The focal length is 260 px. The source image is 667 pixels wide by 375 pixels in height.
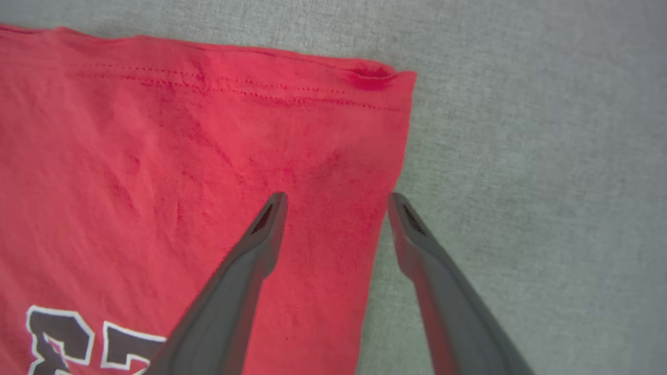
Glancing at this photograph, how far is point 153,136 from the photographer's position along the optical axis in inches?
4.96

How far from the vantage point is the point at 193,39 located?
125mm

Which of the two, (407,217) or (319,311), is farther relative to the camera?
(319,311)

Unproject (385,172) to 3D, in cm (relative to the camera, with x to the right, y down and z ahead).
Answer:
(2.7, -0.6, 13.0)

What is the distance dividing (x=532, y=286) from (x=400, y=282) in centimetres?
7.7

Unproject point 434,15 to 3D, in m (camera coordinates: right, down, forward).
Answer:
(0.051, -0.083, 0.122)

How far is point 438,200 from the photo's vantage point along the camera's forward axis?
0.129 metres

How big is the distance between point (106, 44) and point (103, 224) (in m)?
0.091

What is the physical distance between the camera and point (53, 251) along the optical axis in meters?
0.127

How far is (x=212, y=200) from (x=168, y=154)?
0.105ft

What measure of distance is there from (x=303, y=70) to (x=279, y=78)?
0.013 meters

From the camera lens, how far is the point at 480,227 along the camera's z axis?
0.132m

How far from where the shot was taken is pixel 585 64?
12.7 cm

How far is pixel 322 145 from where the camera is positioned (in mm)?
128

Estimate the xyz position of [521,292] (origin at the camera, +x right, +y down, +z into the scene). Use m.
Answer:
(0.107, 0.061, 0.139)

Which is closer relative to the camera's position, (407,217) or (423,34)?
(407,217)

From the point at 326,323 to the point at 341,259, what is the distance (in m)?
0.037

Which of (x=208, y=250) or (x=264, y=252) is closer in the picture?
(x=264, y=252)

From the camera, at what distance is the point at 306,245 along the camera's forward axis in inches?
5.21

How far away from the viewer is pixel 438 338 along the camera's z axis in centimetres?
6.2

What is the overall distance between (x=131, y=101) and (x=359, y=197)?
0.125 metres
